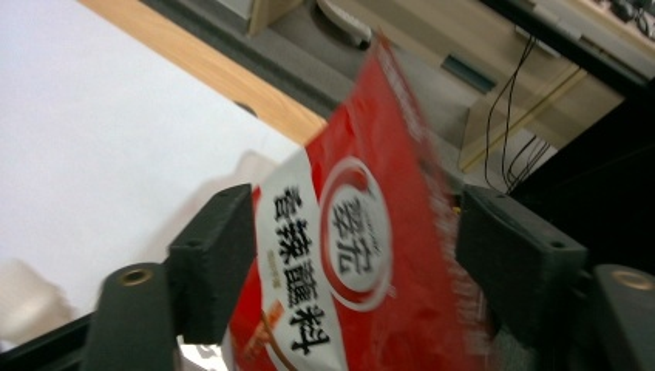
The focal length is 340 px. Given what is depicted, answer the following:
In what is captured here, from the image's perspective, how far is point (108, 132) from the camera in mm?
325

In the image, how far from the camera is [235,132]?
0.382 meters

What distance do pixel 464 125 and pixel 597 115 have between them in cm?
63.2

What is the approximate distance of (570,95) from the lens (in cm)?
116.3

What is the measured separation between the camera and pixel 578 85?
1135 millimetres

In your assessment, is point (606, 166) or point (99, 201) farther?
point (606, 166)

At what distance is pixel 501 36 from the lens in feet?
3.756

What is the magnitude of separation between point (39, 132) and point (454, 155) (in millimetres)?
1554

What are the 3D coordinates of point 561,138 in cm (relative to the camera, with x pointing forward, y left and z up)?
(127.3, -89.7, 17.8)

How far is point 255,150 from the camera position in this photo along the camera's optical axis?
0.378 metres

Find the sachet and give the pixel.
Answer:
(351, 255)

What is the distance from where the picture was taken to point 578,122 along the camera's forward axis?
1.212 meters

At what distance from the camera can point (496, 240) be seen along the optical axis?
77 mm

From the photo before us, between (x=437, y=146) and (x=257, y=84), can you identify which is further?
(x=437, y=146)

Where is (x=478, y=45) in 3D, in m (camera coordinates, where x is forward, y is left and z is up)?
(1.192, -0.540, 0.498)

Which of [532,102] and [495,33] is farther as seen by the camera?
[532,102]

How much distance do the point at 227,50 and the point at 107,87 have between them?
118.0 centimetres

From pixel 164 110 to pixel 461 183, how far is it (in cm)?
136.4
